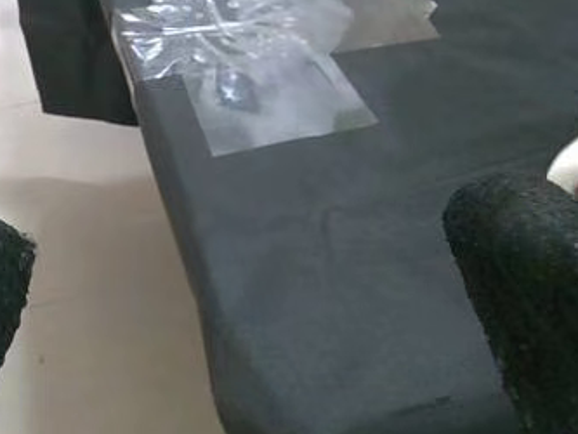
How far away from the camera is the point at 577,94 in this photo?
0.248 meters

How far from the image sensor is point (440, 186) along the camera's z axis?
0.214 meters

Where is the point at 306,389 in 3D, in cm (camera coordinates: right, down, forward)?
(0.4, 3.9, 16.5)

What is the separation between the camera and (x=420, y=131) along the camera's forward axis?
0.233 metres

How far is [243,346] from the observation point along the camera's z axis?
173 mm

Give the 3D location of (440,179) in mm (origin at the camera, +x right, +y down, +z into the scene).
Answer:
(44, -11, 216)

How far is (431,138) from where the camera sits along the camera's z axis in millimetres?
231

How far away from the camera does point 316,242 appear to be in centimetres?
19.6

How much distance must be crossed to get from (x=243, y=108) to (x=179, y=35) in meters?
0.058

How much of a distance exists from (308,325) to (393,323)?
2.0 cm

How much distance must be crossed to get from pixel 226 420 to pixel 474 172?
10.5 centimetres

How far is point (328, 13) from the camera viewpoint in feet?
0.956

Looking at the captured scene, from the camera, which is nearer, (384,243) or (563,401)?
(563,401)

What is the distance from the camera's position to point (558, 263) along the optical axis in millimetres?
82

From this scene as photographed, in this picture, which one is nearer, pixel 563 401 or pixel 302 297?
pixel 563 401

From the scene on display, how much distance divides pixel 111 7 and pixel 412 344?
199 mm

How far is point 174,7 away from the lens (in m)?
0.294

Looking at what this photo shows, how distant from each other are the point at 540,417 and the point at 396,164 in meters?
0.140

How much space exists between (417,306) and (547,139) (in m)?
0.082

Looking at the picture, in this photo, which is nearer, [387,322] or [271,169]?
[387,322]

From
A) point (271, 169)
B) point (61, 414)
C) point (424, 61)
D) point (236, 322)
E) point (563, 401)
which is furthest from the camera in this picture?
point (61, 414)

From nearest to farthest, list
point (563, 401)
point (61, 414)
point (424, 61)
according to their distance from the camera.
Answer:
point (563, 401), point (424, 61), point (61, 414)

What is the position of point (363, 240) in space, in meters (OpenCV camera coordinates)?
(0.020, 0.006, 0.197)
